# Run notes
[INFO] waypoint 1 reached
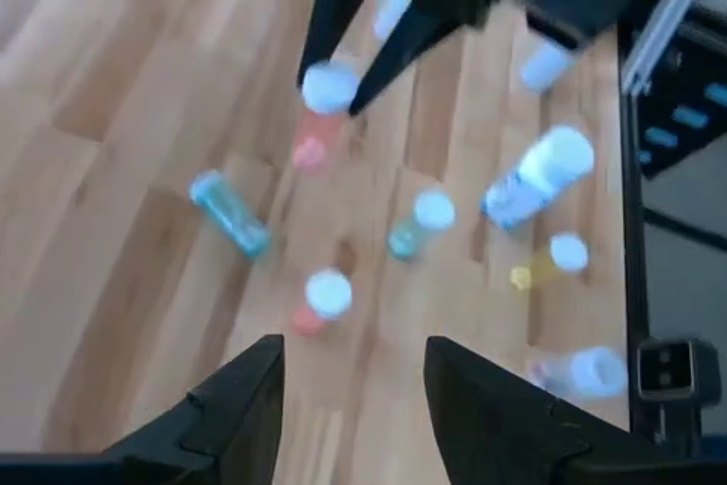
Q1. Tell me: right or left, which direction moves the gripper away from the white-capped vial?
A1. Left

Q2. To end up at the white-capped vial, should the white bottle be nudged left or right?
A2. Left

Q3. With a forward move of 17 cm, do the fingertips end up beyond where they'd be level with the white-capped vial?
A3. No

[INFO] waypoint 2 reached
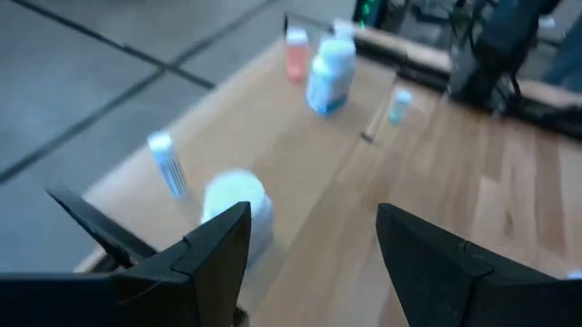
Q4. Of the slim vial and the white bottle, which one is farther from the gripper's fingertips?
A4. The slim vial

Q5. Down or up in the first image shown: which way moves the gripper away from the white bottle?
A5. Down

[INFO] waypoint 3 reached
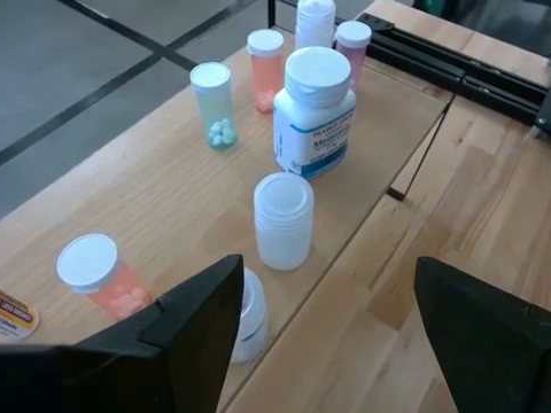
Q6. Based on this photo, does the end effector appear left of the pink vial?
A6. No

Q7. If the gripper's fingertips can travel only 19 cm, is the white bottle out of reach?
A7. No

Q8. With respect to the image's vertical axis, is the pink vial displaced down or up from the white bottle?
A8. Down

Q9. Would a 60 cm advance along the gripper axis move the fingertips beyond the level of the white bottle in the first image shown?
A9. Yes

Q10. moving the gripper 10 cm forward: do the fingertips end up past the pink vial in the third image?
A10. Yes

